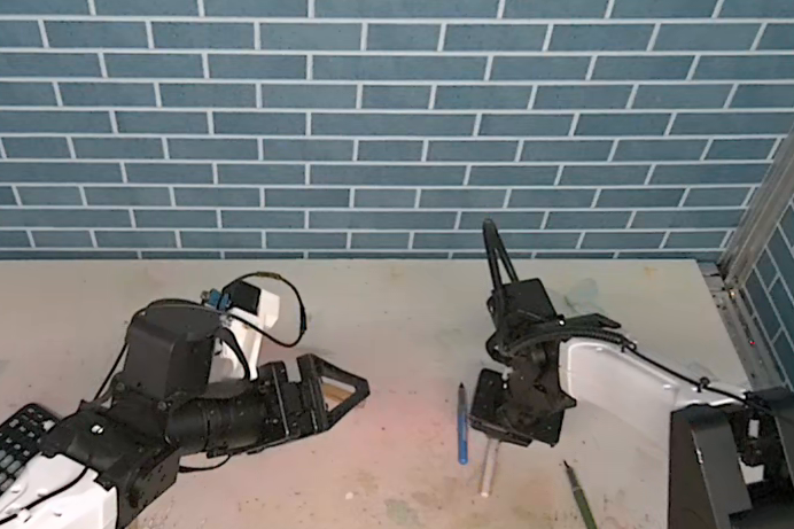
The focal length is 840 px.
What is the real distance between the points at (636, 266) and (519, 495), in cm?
45.3
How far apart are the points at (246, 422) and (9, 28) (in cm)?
59.9
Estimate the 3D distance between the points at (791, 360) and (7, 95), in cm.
109.1
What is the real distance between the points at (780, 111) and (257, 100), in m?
0.661
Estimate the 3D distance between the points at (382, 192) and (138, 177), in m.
0.334
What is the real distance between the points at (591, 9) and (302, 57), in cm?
33.7
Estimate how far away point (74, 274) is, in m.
1.232
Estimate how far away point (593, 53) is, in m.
1.011
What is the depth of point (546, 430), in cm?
94.3
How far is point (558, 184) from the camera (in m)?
1.163
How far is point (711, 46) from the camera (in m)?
1.004
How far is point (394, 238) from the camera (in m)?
1.231
